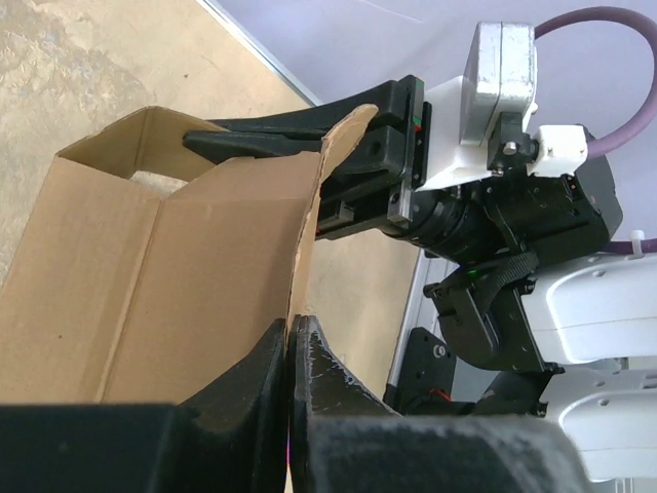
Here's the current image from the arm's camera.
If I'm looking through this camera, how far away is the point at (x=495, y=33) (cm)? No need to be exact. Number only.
19

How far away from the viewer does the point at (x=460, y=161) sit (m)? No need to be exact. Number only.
0.21

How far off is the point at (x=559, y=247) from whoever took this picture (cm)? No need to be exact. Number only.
25

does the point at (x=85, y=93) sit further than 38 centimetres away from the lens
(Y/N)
N

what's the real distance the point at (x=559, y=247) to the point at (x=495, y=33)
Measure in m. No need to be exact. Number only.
0.13

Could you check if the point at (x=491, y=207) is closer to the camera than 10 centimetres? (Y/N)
N

